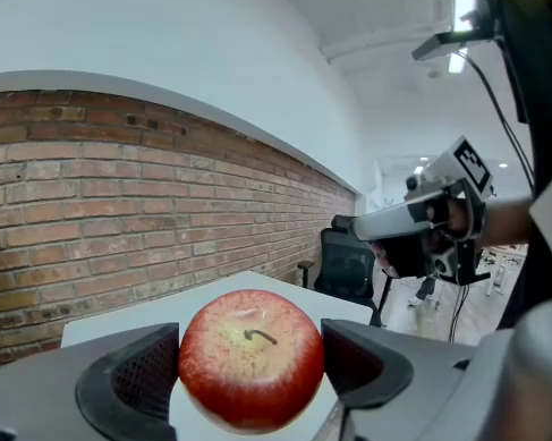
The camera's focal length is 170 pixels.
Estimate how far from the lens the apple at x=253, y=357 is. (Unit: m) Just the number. 0.05
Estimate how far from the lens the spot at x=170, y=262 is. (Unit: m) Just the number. 0.53
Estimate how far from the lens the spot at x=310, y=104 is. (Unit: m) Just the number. 1.12
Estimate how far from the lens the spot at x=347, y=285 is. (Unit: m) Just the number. 1.29
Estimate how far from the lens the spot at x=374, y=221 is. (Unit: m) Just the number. 0.16
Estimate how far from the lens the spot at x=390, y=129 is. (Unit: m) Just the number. 2.69
